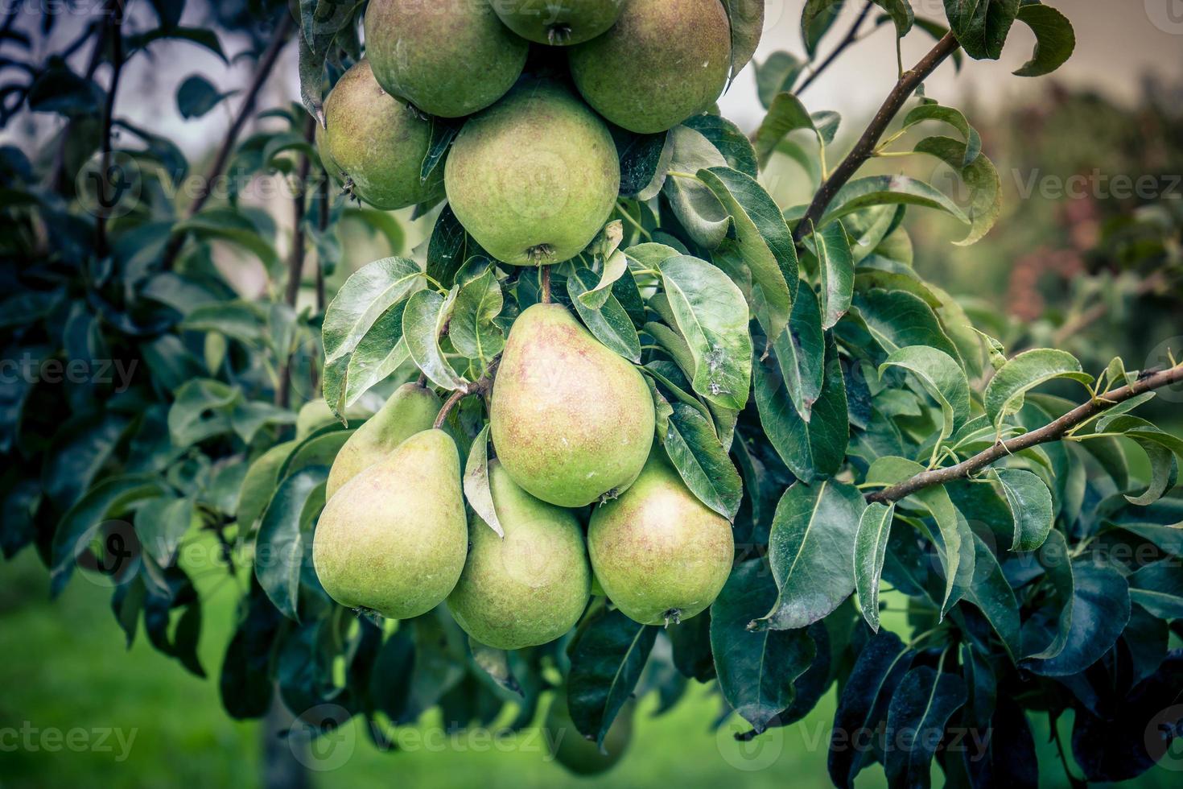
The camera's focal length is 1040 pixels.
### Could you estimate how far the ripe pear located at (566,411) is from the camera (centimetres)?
41.7 cm.

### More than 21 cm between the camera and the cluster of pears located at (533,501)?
Yes.

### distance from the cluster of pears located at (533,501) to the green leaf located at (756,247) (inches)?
5.8 in.

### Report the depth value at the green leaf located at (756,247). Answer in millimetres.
454 mm.

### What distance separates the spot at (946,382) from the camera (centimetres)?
49.0 cm.

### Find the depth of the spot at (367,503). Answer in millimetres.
430 mm.

